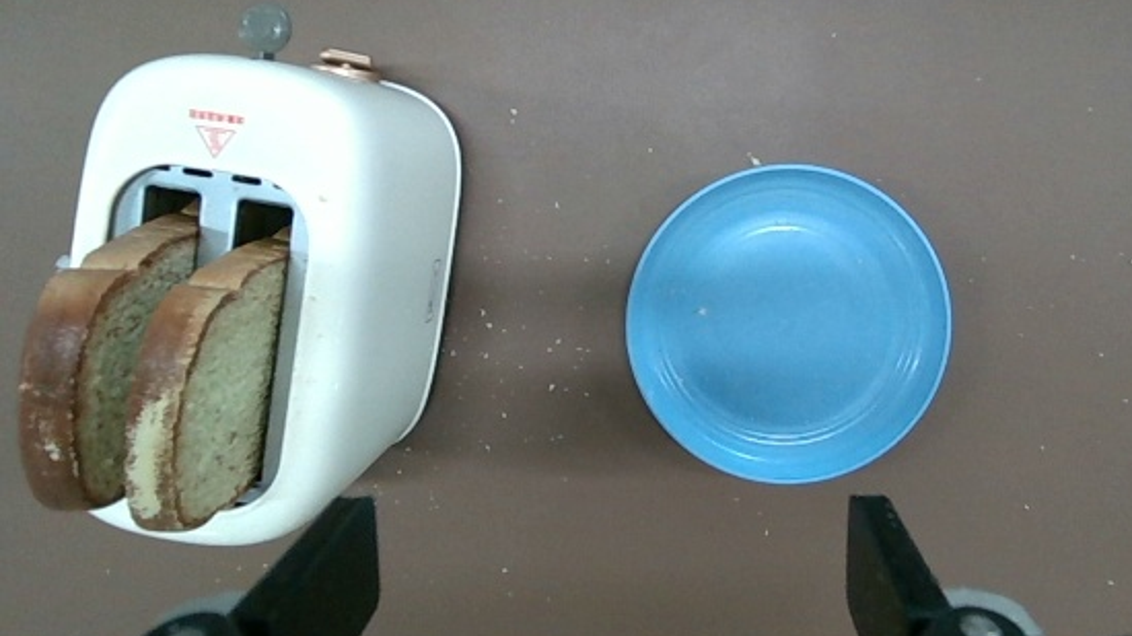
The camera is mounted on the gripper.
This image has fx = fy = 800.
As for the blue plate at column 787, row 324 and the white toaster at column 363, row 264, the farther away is the blue plate.
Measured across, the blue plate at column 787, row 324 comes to 20.0 centimeters.
